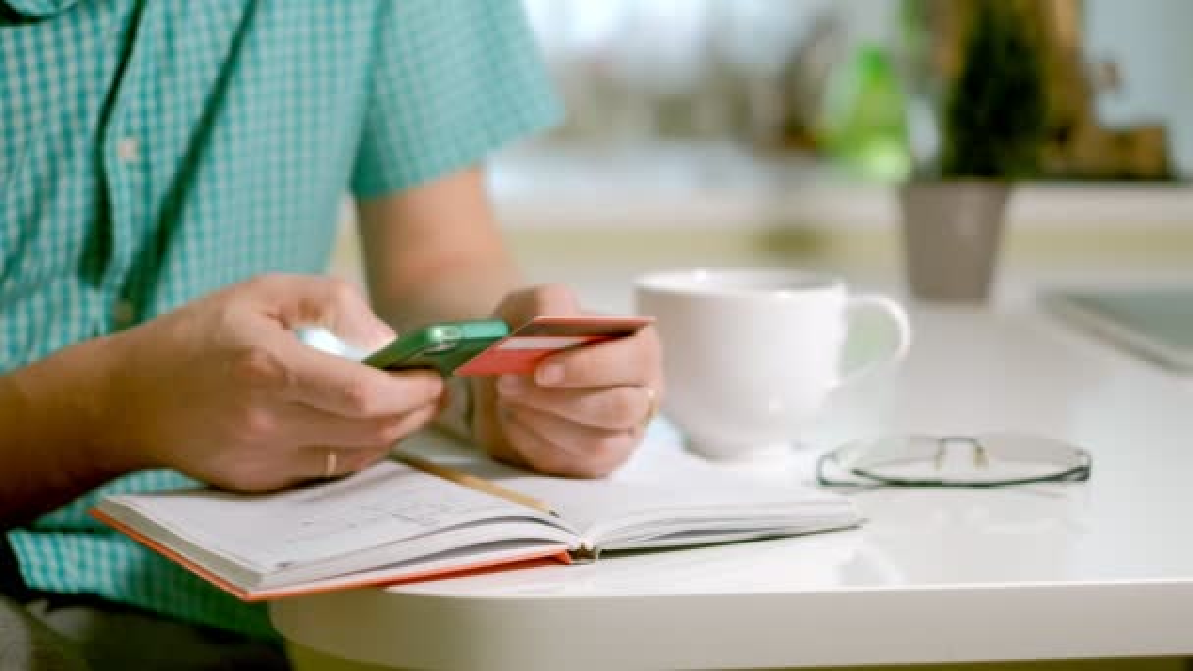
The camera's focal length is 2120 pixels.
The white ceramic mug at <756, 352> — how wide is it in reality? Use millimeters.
115 millimeters
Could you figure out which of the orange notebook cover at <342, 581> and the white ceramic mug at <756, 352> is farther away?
the white ceramic mug
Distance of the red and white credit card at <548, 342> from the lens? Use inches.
35 inches
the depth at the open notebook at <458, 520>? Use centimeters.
80 centimeters
